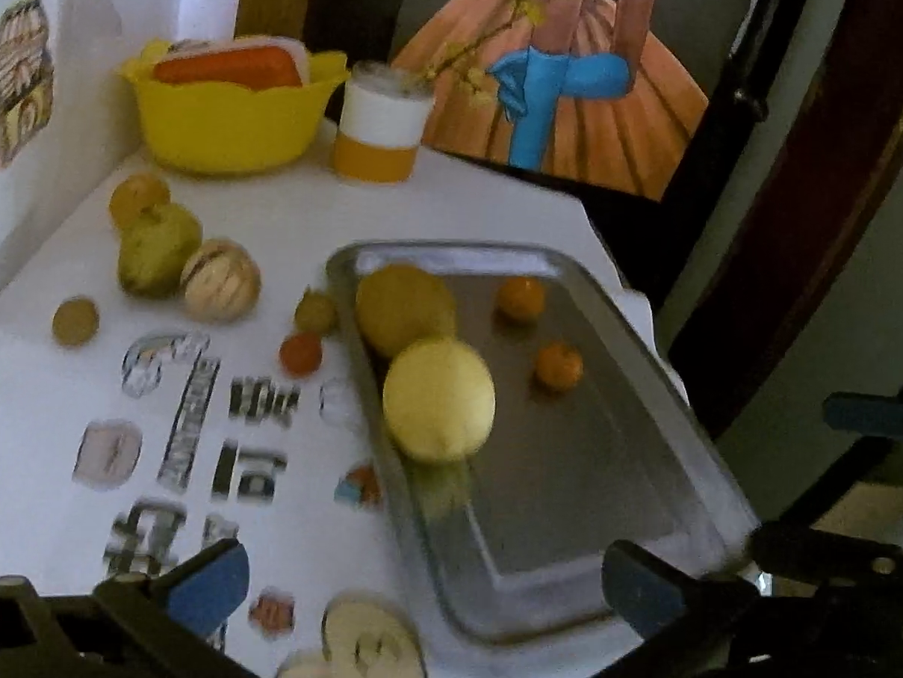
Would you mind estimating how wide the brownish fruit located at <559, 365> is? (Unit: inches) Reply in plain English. Looks like 1 inch.
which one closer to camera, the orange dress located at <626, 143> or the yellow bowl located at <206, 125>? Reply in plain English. The yellow bowl is nearer the lens.
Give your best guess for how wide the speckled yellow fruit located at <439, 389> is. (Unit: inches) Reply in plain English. Around 2 inches across.
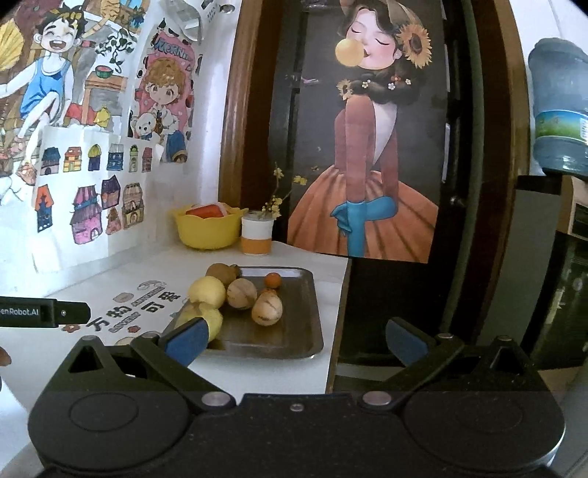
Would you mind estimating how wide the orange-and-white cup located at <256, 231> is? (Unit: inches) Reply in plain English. Looks like 3 inches.
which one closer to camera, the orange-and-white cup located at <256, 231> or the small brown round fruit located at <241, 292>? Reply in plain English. The small brown round fruit is nearer the lens.
